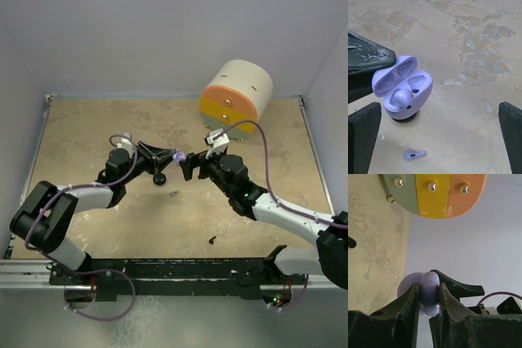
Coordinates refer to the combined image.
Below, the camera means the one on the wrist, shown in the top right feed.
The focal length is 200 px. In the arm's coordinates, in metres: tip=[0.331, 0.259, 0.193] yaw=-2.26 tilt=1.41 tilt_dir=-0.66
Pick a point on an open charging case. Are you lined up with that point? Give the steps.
Open charging case: pixel (402, 88)
Spot straight below the gripper: (460, 152)
Offset right in the image ≈ -0.033 m
Offset up in the image ≈ 0.022 m
Image right, in the arm's axes = (cos(yaw), sin(yaw)) = (cos(-2.26), sin(-2.26)) = (-0.636, -0.772)
Image up, in the arm's axes = (-sin(yaw), cos(yaw)) = (0.772, -0.636)
Move = offset right × image right + offset up × image up = -0.033 × (-0.636, -0.772) + 0.022 × (0.772, -0.636) = (0.038, 0.011) m
Target = tip + move = (0.331, 0.259) + (0.038, 0.011) = (0.369, 0.270) m
Distance to move = √(0.038² + 0.011²) = 0.040 m
Lined up (within 0.02 m)? 0.040 ≥ 0.02, so no
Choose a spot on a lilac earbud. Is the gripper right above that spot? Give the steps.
Lilac earbud: pixel (413, 154)
Spot straight below the gripper: (460, 152)
Offset right in the image ≈ -0.071 m
Offset up in the image ≈ -0.003 m
Image right, in the arm's axes = (cos(yaw), sin(yaw)) = (cos(-2.26), sin(-2.26)) = (-0.636, -0.772)
Image up, in the arm's axes = (-sin(yaw), cos(yaw)) = (0.772, -0.636)
Move = offset right × image right + offset up × image up = -0.071 × (-0.636, -0.772) + (-0.003) × (0.772, -0.636) = (0.043, 0.057) m
Target = tip + move = (0.331, 0.259) + (0.043, 0.057) = (0.374, 0.316) m
Distance to move = √(0.043² + 0.057²) = 0.071 m
Lined up (within 0.02 m)? 0.071 ≥ 0.02, so no
